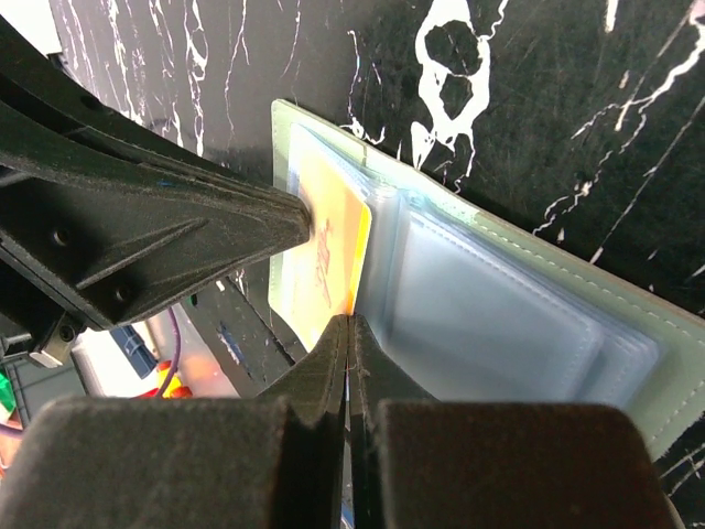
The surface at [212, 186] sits 143 millimetres from the camera.
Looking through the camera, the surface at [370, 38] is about 121 millimetres away.
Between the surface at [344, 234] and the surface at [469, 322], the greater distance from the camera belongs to the surface at [344, 234].
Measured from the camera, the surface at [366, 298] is 143 millimetres away.
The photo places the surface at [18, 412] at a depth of 2192 millimetres.
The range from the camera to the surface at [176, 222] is 146 millimetres.
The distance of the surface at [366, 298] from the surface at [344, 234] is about 22 millimetres.
